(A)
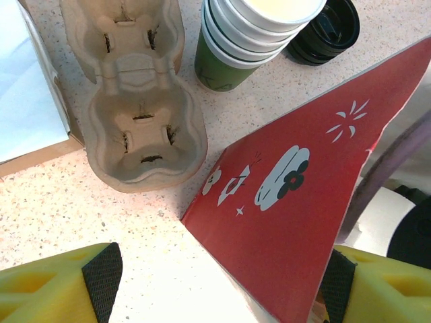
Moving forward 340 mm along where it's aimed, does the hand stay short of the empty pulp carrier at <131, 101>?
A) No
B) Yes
A
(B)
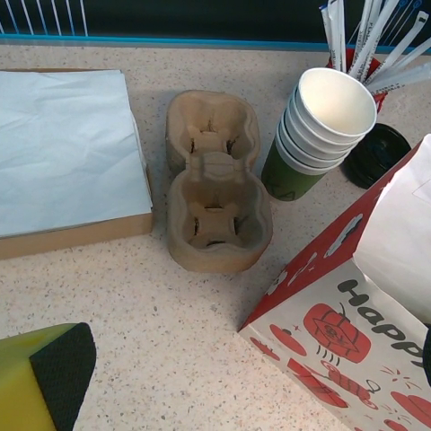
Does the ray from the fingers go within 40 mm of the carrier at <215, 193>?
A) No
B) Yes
A
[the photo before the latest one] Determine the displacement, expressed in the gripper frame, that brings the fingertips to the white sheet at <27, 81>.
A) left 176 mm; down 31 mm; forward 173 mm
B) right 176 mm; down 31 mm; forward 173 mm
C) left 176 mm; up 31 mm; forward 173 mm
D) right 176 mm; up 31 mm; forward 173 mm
C
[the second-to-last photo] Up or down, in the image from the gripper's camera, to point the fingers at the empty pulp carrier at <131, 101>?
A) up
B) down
A
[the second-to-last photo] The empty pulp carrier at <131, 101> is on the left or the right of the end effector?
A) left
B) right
A
